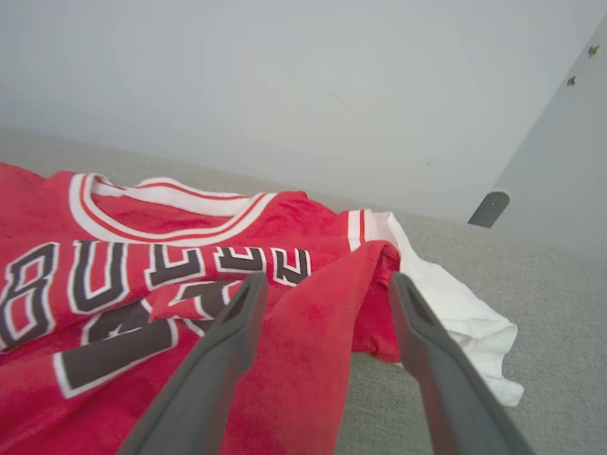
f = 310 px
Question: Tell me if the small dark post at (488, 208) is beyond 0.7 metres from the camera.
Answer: no

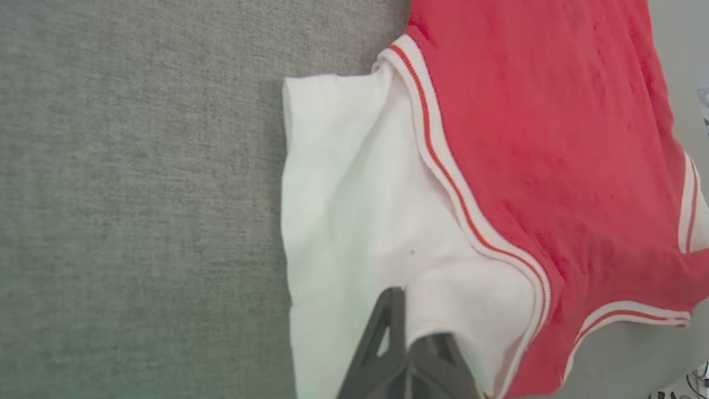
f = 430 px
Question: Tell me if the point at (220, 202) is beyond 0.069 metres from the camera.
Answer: yes

